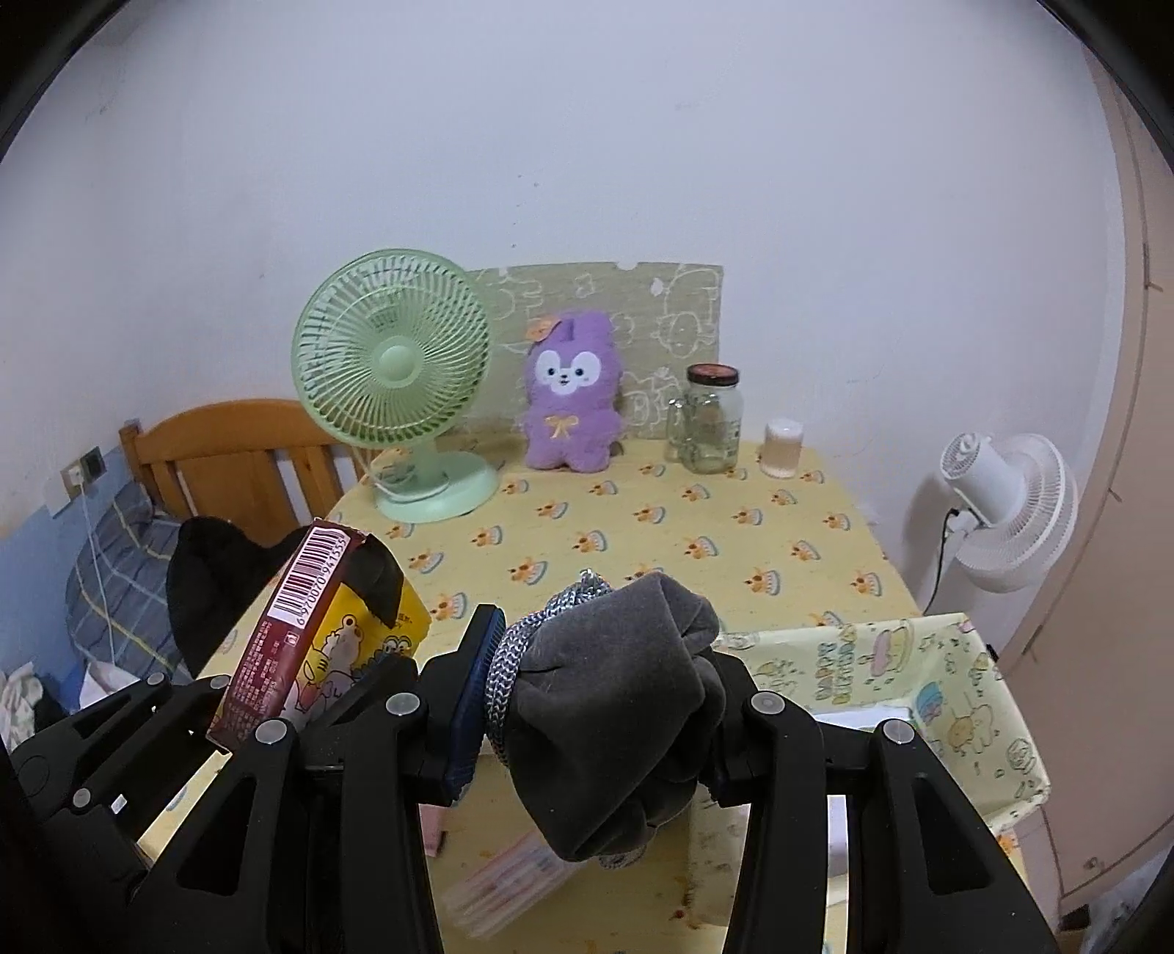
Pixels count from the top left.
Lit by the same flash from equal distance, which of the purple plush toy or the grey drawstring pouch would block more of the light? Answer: the purple plush toy
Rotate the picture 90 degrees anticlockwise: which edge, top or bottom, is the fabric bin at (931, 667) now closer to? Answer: top
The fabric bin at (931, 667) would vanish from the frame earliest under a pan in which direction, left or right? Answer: left
